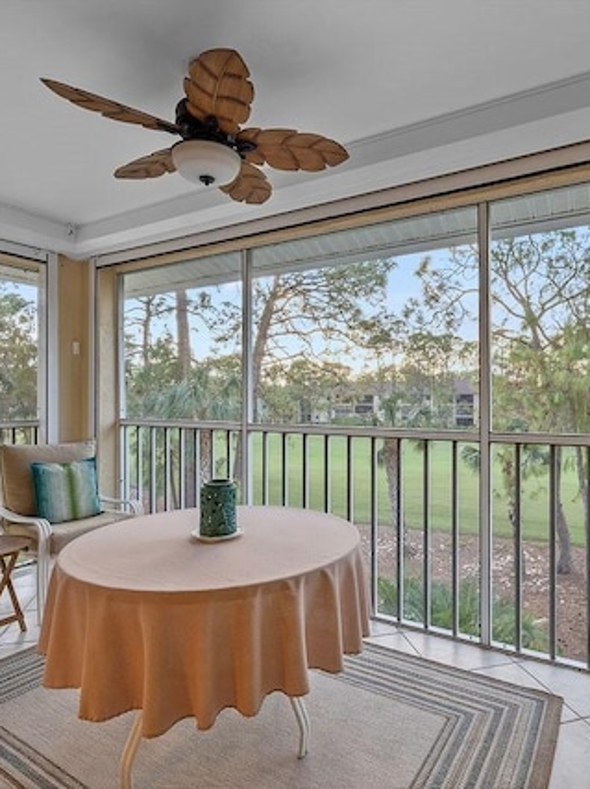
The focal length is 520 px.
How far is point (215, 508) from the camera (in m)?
1.87
